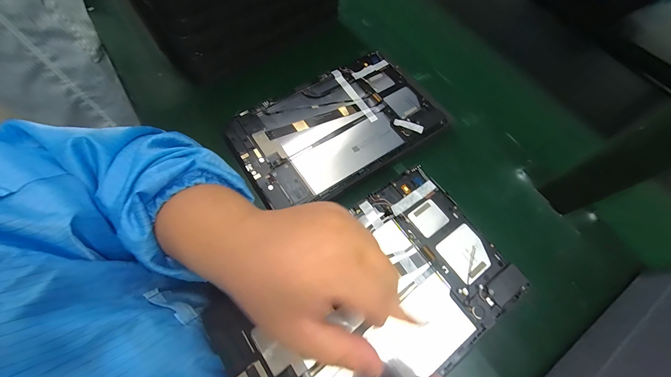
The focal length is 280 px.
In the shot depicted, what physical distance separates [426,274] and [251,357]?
156mm

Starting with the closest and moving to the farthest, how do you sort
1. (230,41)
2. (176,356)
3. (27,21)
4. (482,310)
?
1. (176,356)
2. (482,310)
3. (230,41)
4. (27,21)

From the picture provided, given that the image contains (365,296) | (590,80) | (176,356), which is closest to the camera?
(365,296)

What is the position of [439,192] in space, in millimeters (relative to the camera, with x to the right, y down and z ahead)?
(102, 4, 279)

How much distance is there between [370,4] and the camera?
1.525ft

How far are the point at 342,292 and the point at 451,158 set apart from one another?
0.275 meters

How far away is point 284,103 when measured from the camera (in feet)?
1.166

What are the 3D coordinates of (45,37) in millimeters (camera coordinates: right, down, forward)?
(-444, -232, 435)

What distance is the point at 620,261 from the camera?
298mm

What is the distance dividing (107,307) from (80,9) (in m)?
0.522

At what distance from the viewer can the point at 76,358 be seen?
0.152 m

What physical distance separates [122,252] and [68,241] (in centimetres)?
4.3

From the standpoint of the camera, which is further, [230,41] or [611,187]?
[230,41]

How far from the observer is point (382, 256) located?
0.158 meters

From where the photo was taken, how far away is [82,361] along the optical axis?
6.09 inches

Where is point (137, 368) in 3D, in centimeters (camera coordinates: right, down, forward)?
(-11.8, 10.7, 16.9)

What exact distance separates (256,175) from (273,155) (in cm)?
3.0

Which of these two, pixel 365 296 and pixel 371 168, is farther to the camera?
pixel 371 168

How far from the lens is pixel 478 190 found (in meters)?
0.351

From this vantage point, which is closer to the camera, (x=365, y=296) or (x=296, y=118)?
(x=365, y=296)

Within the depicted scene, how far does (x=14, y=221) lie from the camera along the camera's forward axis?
147 mm

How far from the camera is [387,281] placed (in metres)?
0.150

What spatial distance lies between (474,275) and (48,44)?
67.0 centimetres
